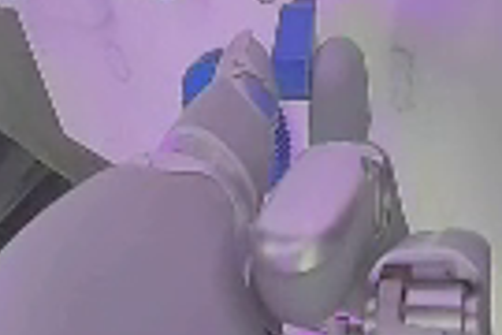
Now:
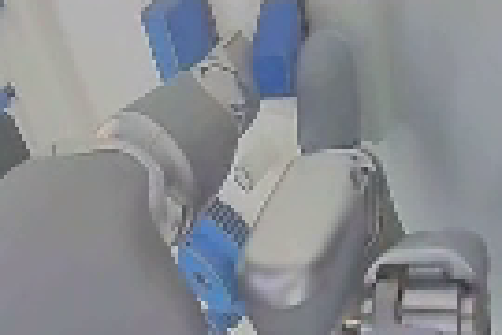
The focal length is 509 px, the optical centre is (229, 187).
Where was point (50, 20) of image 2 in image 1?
out of view
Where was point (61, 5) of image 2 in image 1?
out of view
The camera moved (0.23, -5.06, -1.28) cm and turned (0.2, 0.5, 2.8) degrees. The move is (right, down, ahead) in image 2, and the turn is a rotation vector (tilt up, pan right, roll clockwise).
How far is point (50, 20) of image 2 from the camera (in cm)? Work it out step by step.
Same point in image 1: out of view, so can't triangulate
Depth by eye ~ 24.0 cm
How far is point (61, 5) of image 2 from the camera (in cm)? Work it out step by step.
Same point in image 1: out of view, so can't triangulate
Depth by eye ~ 23.2 cm
